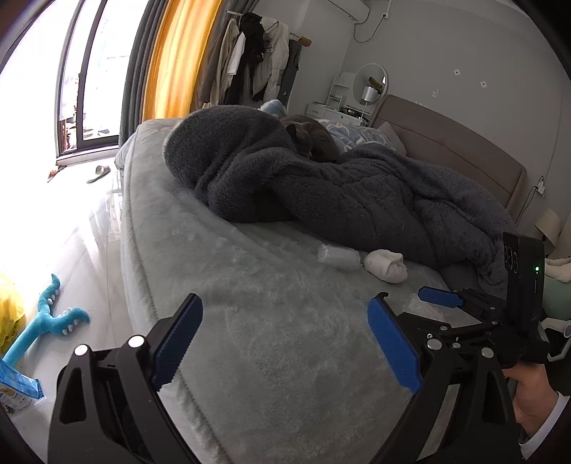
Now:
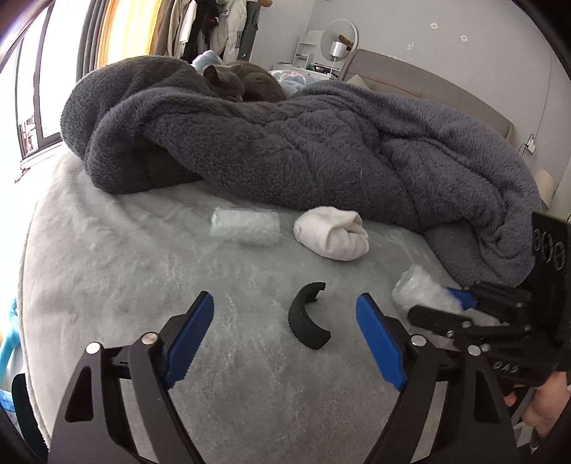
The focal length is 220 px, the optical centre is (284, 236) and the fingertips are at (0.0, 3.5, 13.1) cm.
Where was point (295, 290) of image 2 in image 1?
[370, 297]
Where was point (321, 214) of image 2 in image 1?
[383, 254]
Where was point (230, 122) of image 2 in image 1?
[326, 186]
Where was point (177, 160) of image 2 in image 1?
[286, 206]
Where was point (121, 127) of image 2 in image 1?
[255, 175]
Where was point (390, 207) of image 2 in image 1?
[419, 251]
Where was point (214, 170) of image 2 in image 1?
[318, 219]
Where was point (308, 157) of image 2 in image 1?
[371, 215]
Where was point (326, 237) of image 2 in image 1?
[387, 267]
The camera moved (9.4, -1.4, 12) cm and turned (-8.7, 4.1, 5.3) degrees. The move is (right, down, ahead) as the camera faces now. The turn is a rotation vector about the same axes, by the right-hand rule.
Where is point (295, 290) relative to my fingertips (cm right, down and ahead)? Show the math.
Same point in image 1: (370, 297)
Lens distortion: too large to triangulate
Depth ≈ 17.2 cm
Right of the camera = (x - centre x) · depth / focal length = (295 - 284) · 17.2 / 220 = 0.9 cm
Down from the camera = (y - centre y) · depth / focal length = (290 - 236) · 17.2 / 220 = 4.2 cm
Offset = (right, down, depth) - fingertips = (0.9, 4.2, 17.2) - (0.0, 3.5, 13.1) = (0.9, 0.7, 4.1) cm
Would the fingertips close on that exact spot? no
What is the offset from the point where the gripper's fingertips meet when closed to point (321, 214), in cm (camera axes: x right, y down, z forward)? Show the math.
Same point in image 1: (383, 254)
Lens distortion: too large to triangulate
Depth ≈ 20.1 cm
Right of the camera = (x - centre x) · depth / focal length = (321 - 284) · 20.1 / 220 = 3.4 cm
Down from the camera = (y - centre y) · depth / focal length = (214 - 236) · 20.1 / 220 = -2.0 cm
Offset = (right, down, depth) - fingertips = (3.4, -2.0, 20.1) - (0.0, 3.5, 13.1) = (3.4, -5.5, 7.0) cm
Would the fingertips close on that exact spot? no
